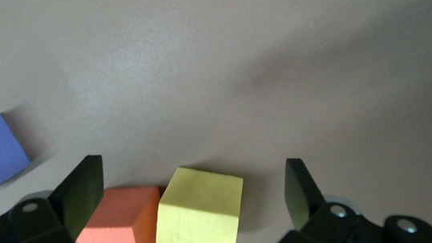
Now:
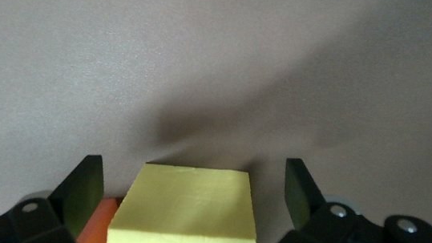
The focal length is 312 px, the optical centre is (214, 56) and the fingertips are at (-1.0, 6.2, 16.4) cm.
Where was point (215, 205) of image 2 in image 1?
[219, 196]
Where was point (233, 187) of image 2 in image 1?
[232, 187]
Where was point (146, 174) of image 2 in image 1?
[179, 174]
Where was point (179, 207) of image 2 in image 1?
[198, 195]
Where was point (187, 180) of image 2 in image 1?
[205, 180]
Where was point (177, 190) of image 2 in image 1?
[198, 185]
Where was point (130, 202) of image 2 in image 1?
[170, 190]
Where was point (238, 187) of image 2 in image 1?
[235, 187]
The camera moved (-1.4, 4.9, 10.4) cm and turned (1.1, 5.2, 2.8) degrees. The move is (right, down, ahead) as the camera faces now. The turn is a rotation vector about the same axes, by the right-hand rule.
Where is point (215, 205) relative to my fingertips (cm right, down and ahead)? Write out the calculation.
In image 1: (219, 196)
Lens distortion: small
With the camera's turn undone = (219, 196) rotated by (-1.1, -5.2, -2.8) degrees = (198, 204)
Parallax in x = 198 - 215 = -17 px
Pixels from centre = 198 - 214 = -16 px
Depth = (focal length * move right - pixels from centre * move ahead) / parallax = (312 * (-1.4) - (-16) * 10.4) / (-17) = (-436.8 - (-166.4)) / (-17) = -270.4 / (-17) = 15.9 cm
Right of the camera = (x - centre x) * depth / focal length = (215 - 214) * 15.9 / 312 = 0.1 cm
Down from the camera = (y - centre y) * depth / focal length = (205 - 56) * 15.9 / 312 = 7.6 cm
From the fingertips = (right, down, depth) - fingertips = (0.1, 7.6, 15.9) - (-1.0, 6.2, 16.4) = (1.1, 1.4, -0.5) cm
Is that point where the fingertips would close? maybe
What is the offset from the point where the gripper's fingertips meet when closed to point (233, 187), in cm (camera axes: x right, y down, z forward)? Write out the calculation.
In image 1: (232, 187)
Lens distortion: small
With the camera's turn undone = (232, 187) rotated by (-1.1, -5.2, -2.8) degrees = (210, 193)
Parallax in x = 210 - 233 = -23 px
Pixels from centre = 210 - 214 = -4 px
Depth = (focal length * move right - pixels from centre * move ahead) / parallax = (312 * (-1.4) - (-4) * 10.4) / (-23) = (-436.8 - (-41.6)) / (-23) = -395.2 / (-23) = 17.2 cm
Right of the camera = (x - centre x) * depth / focal length = (233 - 214) * 17.2 / 312 = 1.0 cm
Down from the camera = (y - centre y) * depth / focal length = (187 - 56) * 17.2 / 312 = 7.2 cm
From the fingertips = (right, down, depth) - fingertips = (1.0, 7.2, 17.2) - (-1.0, 6.2, 16.4) = (2.0, 1.0, 0.8) cm
Is that point where the fingertips would close? maybe
